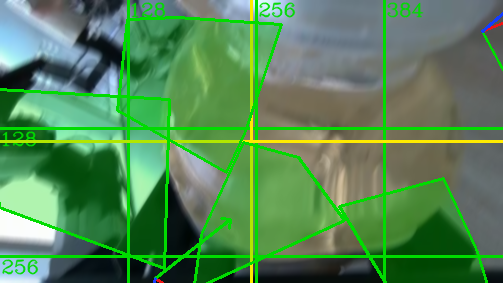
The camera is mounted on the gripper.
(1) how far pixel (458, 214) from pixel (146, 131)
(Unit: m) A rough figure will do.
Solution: 2.6
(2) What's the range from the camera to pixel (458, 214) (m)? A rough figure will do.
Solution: 0.3
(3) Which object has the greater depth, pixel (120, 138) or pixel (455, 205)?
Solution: pixel (120, 138)
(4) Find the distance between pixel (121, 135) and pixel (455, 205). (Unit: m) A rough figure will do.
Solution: 3.1
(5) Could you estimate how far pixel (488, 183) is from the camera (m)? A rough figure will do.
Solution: 0.3
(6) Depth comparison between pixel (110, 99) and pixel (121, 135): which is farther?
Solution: pixel (110, 99)
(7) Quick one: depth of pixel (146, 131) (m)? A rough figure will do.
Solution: 2.5
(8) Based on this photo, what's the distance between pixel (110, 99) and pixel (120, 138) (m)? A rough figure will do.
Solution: 0.9
